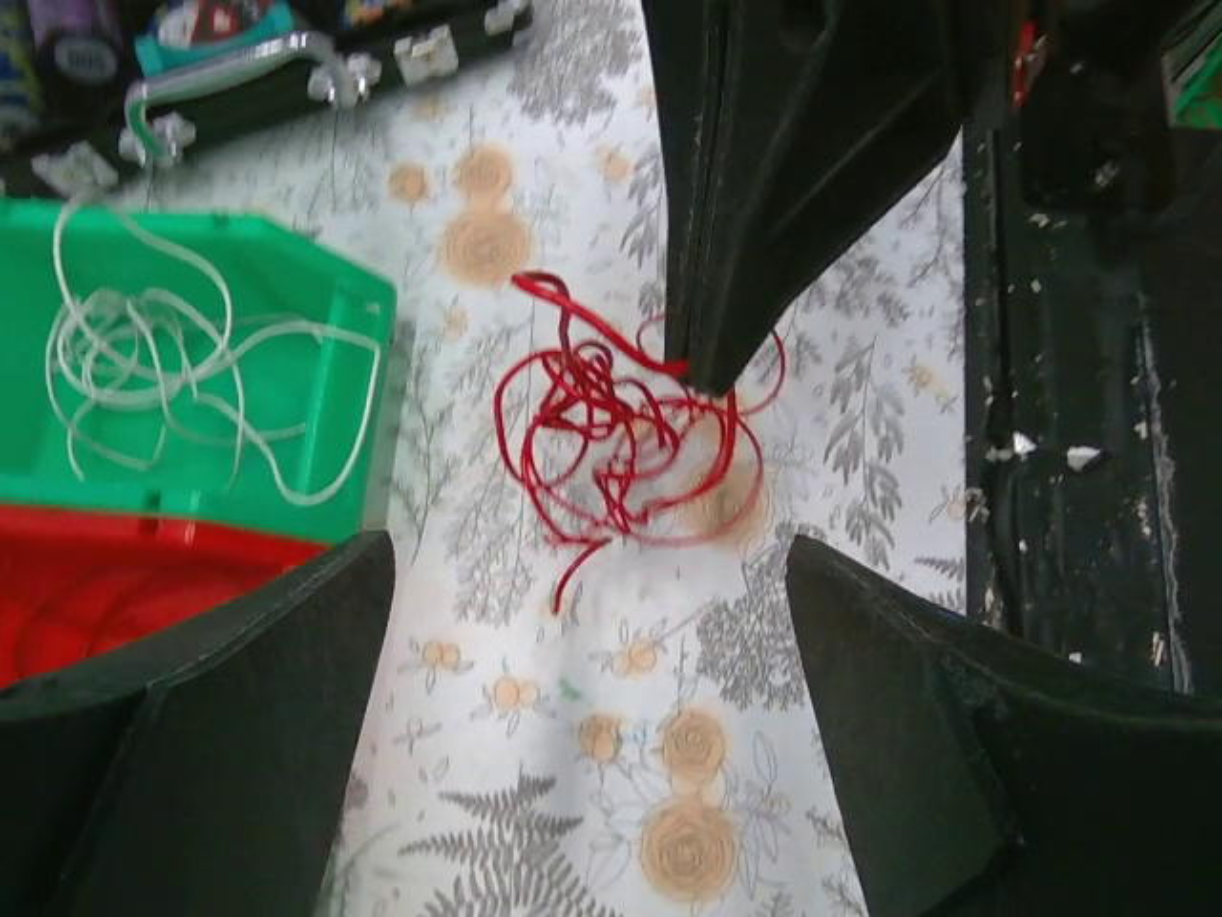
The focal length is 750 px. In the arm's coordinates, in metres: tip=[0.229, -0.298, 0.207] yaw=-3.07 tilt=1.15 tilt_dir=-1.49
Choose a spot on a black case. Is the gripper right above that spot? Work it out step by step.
Black case: pixel (430, 39)
Going straight down, the gripper lands at: (606, 622)
Error right in the picture ~ -0.086 m
Error up in the picture ~ 0.274 m
Picture right, in the arm's axes = (cos(yaw), sin(yaw)) = (cos(-3.07), sin(-3.07)) = (-0.997, -0.072)
Picture up, in the arm's axes = (-sin(yaw), cos(yaw)) = (0.072, -0.997)
Move = error right * picture right + error up * picture up = -0.086 * (-0.997, -0.072) + 0.274 * (0.072, -0.997) = (0.105, -0.267) m
Goal = tip + move = (0.229, -0.298) + (0.105, -0.267) = (0.334, -0.565) m
Distance to move = sqrt(0.105**2 + (-0.267)**2) = 0.287 m
Lined up (within 0.02 m)? 0.287 >= 0.02, so no
